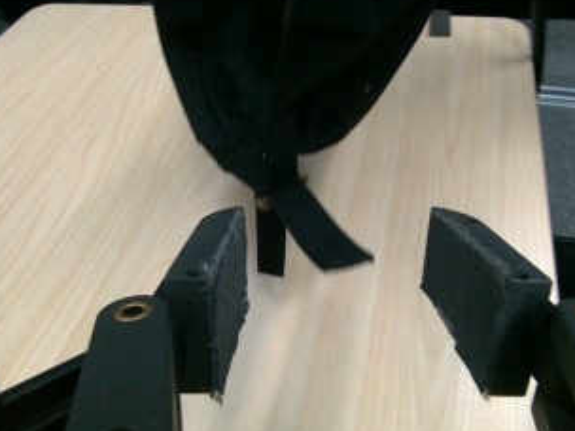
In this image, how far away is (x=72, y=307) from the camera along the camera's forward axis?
27.6cm

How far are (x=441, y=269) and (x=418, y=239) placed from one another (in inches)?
7.45

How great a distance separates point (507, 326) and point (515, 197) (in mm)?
249

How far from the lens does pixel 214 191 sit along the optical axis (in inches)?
12.60

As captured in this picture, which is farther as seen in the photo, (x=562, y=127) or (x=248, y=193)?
(x=562, y=127)

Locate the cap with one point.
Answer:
(288, 72)

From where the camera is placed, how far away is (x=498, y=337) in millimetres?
73

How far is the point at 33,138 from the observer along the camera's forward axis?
0.38 metres

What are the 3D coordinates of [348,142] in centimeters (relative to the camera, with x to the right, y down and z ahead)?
(5.0, -5.9, 33.4)

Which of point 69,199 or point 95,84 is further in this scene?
point 95,84

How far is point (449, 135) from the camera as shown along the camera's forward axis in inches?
12.84

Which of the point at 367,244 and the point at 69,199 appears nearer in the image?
the point at 367,244

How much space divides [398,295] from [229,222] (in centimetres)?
18.6

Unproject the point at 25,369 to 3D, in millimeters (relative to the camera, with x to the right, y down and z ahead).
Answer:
(-161, 95, 256)

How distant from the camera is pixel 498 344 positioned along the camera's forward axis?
0.07 meters

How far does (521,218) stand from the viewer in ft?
0.91

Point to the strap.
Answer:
(307, 229)

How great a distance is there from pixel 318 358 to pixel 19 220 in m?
0.26

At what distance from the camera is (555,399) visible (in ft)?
0.22
